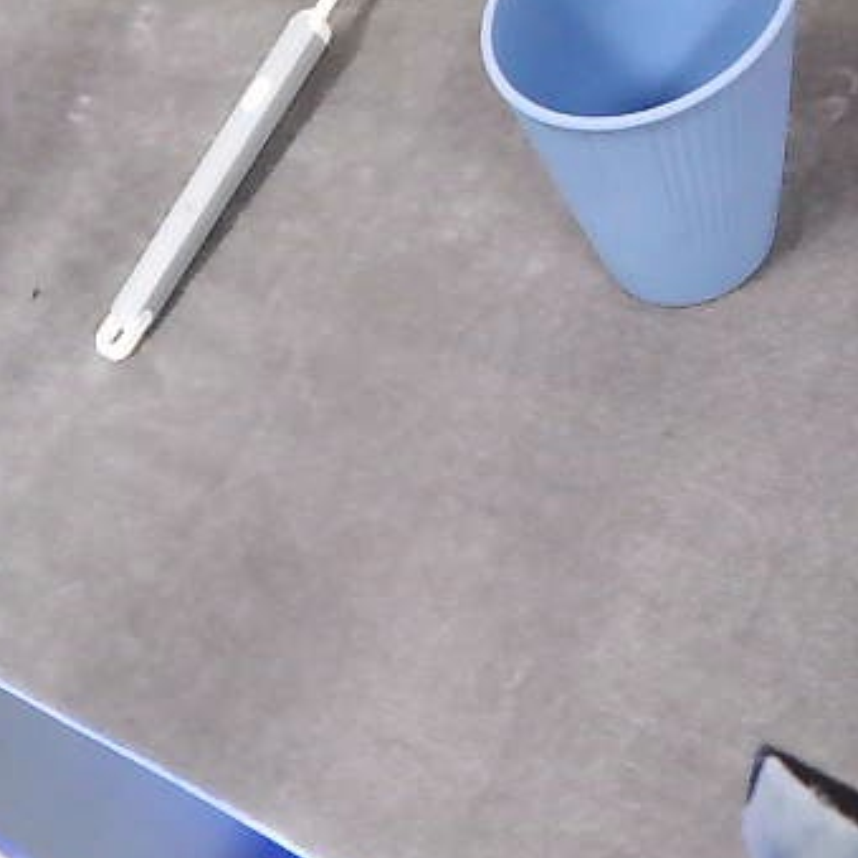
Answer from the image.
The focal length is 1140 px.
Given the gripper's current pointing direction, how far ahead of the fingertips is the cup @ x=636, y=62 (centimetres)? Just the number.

27.4

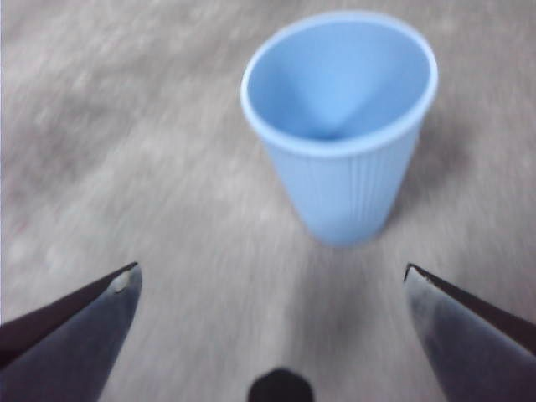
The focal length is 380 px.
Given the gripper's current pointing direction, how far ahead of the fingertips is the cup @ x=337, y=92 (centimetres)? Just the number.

10.1

